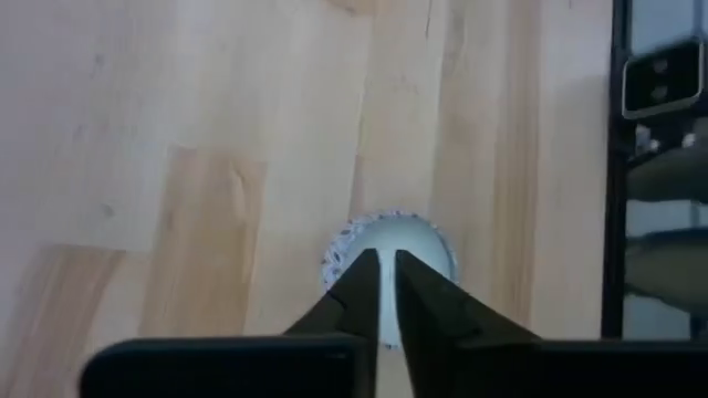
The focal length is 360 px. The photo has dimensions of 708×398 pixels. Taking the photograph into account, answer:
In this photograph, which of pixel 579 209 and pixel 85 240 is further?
pixel 579 209

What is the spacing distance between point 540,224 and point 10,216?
10.83 inches

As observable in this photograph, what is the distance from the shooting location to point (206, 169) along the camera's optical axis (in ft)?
0.548

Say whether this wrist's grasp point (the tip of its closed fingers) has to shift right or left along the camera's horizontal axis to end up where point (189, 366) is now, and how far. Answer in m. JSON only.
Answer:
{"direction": "left", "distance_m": 0.027}

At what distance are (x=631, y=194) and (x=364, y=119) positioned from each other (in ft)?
0.684

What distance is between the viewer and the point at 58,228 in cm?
14.6

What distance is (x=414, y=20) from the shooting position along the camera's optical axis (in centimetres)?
21.2

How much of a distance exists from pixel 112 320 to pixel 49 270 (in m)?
0.031

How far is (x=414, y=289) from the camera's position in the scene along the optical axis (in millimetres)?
80

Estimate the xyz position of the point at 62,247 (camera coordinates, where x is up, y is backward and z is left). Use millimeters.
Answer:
(-18, -146, 121)

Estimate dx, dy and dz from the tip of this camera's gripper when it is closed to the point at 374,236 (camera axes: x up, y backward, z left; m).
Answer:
(0.004, -0.059, 0.002)

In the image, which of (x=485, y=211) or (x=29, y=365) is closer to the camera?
(x=29, y=365)

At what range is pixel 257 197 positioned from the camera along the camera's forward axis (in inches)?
6.85

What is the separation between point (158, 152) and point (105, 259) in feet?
0.167

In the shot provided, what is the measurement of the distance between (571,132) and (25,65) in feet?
1.001

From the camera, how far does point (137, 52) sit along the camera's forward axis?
16.0 centimetres

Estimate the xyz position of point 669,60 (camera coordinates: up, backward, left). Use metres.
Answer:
(0.092, -0.228, -0.201)

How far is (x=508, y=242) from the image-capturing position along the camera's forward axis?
22.5cm

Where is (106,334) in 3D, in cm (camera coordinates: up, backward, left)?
(-5.5, -14.9, 10.5)

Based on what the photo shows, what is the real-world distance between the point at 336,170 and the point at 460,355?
14.2cm

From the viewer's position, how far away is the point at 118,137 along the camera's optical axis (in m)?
0.155

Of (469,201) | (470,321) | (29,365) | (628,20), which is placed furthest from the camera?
(628,20)

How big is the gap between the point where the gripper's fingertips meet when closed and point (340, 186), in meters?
0.086

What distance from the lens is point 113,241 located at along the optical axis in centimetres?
15.2

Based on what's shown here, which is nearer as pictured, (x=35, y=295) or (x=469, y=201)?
(x=35, y=295)

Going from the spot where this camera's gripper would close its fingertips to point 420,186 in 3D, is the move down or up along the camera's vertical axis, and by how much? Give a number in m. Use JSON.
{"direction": "up", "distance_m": 0.029}

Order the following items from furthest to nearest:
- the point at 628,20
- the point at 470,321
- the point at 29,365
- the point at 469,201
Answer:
the point at 628,20 > the point at 469,201 > the point at 29,365 > the point at 470,321
